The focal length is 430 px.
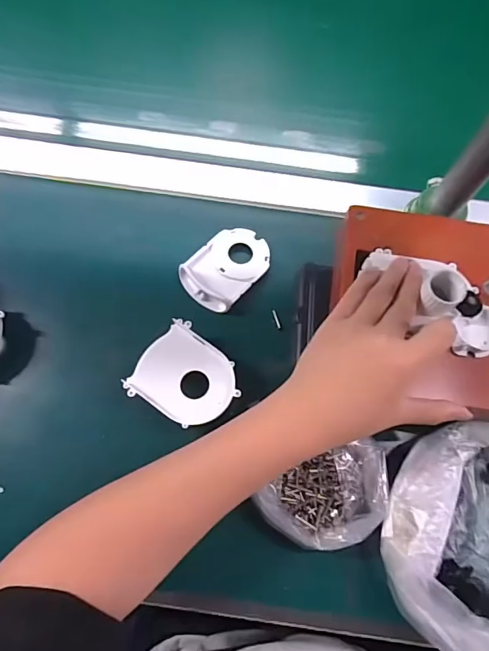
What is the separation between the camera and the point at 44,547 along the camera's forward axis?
272 millimetres

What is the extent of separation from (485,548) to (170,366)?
28.3 centimetres

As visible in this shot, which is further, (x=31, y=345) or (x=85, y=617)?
(x=31, y=345)

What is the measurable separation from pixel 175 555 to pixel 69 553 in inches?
2.66

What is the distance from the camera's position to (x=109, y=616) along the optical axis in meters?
0.27

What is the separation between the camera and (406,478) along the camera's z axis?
320mm

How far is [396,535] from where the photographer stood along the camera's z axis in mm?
306

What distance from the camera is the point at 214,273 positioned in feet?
1.28

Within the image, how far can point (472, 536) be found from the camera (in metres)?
0.33

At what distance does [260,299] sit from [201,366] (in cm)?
8.6

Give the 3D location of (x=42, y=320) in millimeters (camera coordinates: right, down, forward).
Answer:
(-179, -5, 382)

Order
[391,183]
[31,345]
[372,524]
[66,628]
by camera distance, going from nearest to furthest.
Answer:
[66,628]
[372,524]
[31,345]
[391,183]

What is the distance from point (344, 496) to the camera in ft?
1.06

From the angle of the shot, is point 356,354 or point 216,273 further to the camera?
point 216,273

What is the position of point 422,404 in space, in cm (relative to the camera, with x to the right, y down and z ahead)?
(11.7, 5.2, 28.3)

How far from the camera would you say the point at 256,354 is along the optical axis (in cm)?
37.8

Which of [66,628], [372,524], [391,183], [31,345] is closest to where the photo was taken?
[66,628]

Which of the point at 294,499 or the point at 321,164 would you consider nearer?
the point at 294,499

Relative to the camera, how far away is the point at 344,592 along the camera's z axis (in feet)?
1.06

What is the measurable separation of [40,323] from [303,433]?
0.25 m

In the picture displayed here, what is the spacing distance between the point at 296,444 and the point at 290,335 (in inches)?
4.80

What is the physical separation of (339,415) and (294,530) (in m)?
0.10

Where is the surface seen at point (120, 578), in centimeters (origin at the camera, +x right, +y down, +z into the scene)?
(-8.0, 16.3, 27.7)
